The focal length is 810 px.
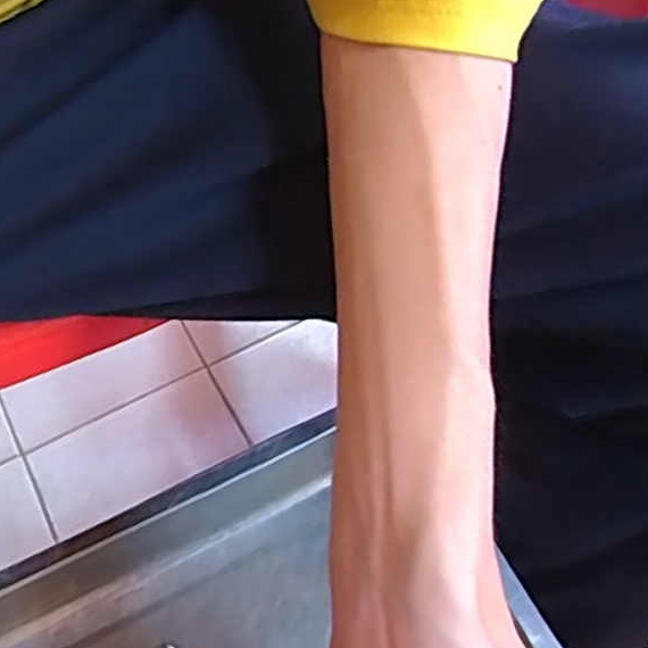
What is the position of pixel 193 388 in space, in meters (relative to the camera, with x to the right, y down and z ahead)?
(-0.134, 0.066, 0.841)

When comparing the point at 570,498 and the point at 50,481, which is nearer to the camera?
the point at 570,498

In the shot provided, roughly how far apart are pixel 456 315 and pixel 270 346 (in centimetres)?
63.2

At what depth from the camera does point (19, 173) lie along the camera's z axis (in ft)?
1.082

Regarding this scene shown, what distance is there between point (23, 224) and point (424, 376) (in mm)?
184

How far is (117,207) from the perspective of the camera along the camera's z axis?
33.1 cm

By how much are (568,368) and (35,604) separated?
0.344 meters

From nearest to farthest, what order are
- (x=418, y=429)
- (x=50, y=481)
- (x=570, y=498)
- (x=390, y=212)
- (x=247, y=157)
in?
(x=418, y=429)
(x=390, y=212)
(x=247, y=157)
(x=570, y=498)
(x=50, y=481)

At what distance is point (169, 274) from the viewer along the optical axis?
0.333 metres

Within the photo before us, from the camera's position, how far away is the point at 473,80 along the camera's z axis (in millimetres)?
270

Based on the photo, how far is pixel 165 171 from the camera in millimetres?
330

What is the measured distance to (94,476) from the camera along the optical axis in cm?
79.7

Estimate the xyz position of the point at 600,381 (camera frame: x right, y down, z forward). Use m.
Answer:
(0.103, 0.022, 0.305)

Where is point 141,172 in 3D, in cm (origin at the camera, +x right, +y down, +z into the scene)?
(-7.4, -6.1, 33.1)

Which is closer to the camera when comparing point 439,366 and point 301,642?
point 439,366

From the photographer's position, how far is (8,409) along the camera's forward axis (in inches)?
32.79

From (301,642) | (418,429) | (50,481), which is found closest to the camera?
(418,429)

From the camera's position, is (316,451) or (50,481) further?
(50,481)

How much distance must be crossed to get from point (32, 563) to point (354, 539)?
0.924 ft

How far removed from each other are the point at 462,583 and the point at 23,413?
0.710 meters

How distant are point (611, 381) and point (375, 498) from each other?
0.387 feet

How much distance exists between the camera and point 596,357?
301 millimetres

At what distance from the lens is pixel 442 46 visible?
0.877 feet
